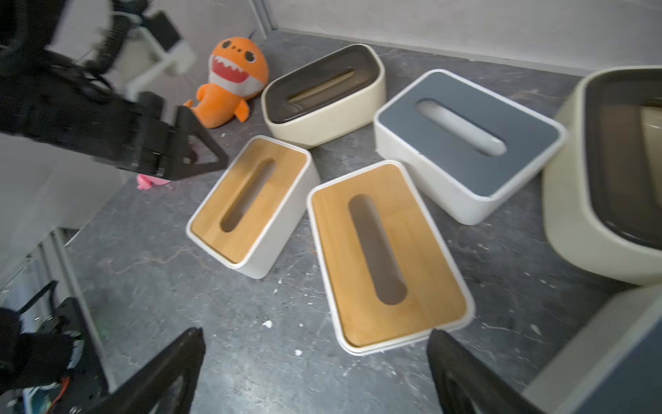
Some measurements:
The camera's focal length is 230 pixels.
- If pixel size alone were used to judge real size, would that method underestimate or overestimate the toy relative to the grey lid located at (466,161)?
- underestimate
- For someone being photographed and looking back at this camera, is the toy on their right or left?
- right
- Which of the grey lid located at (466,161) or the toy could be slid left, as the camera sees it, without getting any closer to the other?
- the toy
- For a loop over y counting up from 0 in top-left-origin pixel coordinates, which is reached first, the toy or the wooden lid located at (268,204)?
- the toy
